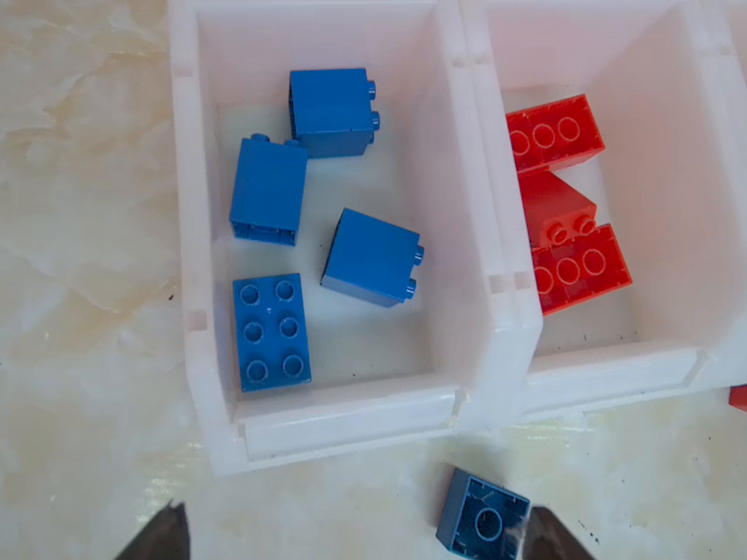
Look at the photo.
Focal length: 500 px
(1) Tell me the sideways offset of the blue square brick near column 484, row 531 relative to the end effector. I need it in mm. No need to be exact. Reply in plain English.
Solution: Maybe 58 mm right.
(2) Current distance from fingertips to the containers near column 347, row 425? I need it in mm. No need to be exact. Reply in plain English.
Solution: That's about 113 mm.
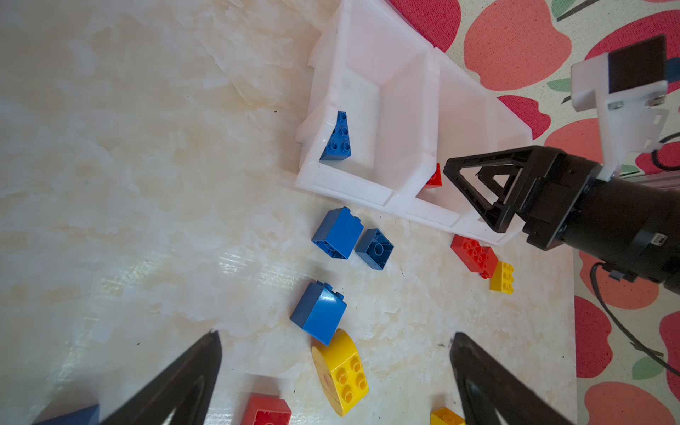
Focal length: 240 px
(3) Tell me the sideways offset of the small yellow brick relative to the end effector. I need it in mm. No need to be exact. Reply in plain English.
Solution: Maybe 275 mm right.
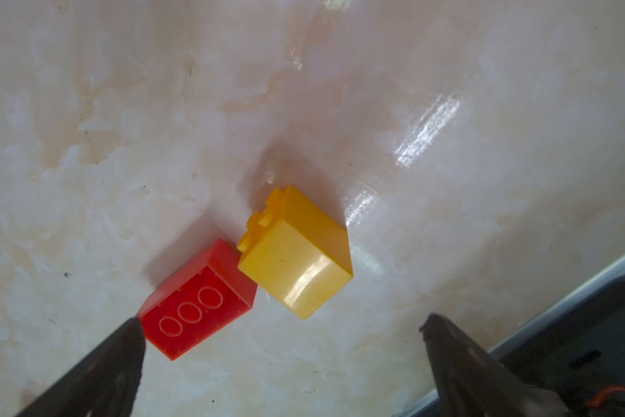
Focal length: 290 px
(4) Tell me the sideways offset of the red brick near column 199, row 306 relative to the end effector. I need it in mm. No need to be exact. Reply in plain English.
Solution: Maybe 43 mm left.
